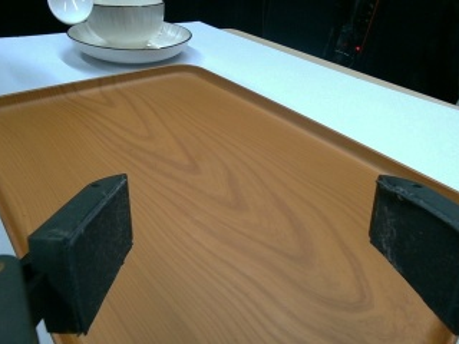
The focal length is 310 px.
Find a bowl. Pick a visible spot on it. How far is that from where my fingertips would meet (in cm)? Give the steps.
Where the fingertips would meet: at (247, 189), depth ≈ 11.2 cm
Bowl: at (125, 22), depth ≈ 41.6 cm
Forward = object depth - fingertip depth = 41.6 - 11.2 = 30.4 cm
Right of the fingertips ≈ -14.0 cm
Down from the fingertips ≈ -20.7 cm
Distance = sqrt(forward^2 + right^2 + down^2) = sqrt(30.4^2 + (-14.0)^2 + (-20.7)^2) = 39.4 cm
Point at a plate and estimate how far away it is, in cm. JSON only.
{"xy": [152, 53], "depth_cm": 41.8}
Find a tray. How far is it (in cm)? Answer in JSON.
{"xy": [254, 268], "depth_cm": 17.8}
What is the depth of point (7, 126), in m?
0.28
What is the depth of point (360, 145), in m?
0.28
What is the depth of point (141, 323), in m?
0.15
